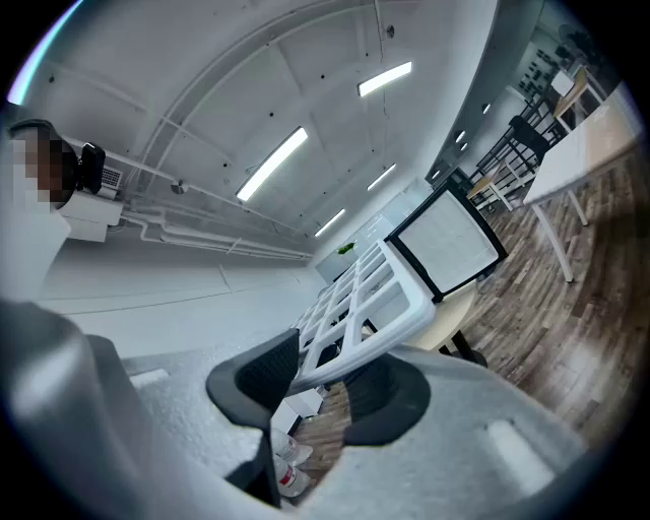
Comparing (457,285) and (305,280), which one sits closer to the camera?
(457,285)

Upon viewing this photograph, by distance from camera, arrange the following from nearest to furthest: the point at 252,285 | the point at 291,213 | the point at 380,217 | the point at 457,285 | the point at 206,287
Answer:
1. the point at 457,285
2. the point at 206,287
3. the point at 252,285
4. the point at 291,213
5. the point at 380,217

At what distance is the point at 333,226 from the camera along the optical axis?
5600 mm

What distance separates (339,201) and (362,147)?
193.1 cm

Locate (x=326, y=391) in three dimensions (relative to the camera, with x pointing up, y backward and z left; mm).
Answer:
(-1893, -1765, -28)

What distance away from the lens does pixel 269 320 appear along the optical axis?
2.593m

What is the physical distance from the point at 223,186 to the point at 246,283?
1.855 m

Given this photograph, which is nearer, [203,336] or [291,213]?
[203,336]

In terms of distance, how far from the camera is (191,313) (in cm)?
155.9

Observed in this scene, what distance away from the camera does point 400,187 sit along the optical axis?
16.188 ft

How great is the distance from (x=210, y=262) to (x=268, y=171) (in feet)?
6.180

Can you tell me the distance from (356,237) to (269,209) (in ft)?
10.257

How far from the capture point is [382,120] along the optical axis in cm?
314.0

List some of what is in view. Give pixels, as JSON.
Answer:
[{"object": "shelf", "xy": [378, 294]}]

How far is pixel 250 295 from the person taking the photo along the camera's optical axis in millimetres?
2666

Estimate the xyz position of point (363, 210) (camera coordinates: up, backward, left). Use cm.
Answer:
(169.6, -532.4, -139.0)

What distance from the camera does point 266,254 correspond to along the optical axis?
334.8cm

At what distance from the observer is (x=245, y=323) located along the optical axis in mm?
2144
